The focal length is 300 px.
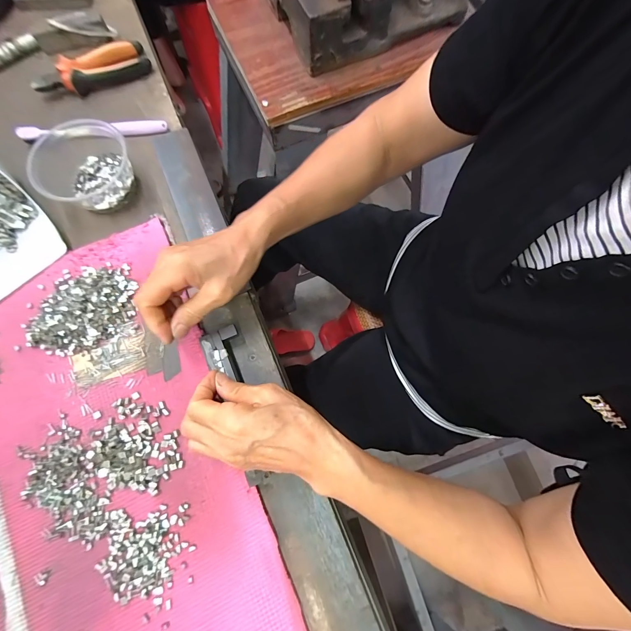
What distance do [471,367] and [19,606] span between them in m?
0.46

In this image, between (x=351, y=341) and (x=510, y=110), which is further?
(x=351, y=341)

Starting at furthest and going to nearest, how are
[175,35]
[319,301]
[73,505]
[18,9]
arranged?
[175,35] > [319,301] > [18,9] > [73,505]

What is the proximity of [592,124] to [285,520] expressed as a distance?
37.5cm

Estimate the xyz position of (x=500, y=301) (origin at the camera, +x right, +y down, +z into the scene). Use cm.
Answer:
(14.2, -1.1, 23.1)

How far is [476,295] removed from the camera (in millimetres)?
255

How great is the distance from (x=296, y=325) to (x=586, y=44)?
3.083 ft

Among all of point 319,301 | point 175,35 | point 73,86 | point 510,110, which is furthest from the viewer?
point 175,35

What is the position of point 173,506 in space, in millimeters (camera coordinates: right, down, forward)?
(-135, 182, 286)

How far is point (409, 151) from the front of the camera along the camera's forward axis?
329mm

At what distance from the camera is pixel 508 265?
0.21 m

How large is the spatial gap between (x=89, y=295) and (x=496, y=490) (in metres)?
1.15

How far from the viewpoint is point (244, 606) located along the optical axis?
0.27 m

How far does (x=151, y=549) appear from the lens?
275 millimetres

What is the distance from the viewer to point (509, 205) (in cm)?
21.2

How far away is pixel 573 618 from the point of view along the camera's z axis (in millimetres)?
219

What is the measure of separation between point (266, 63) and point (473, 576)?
26.97 inches

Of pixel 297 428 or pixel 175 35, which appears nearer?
pixel 297 428

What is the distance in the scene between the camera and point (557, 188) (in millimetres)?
179

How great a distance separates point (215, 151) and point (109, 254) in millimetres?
1176

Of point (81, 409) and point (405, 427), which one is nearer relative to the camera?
point (81, 409)

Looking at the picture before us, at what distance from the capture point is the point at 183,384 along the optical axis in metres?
0.32

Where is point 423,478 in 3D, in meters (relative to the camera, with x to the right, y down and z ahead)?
(0.094, 0.142, 0.263)
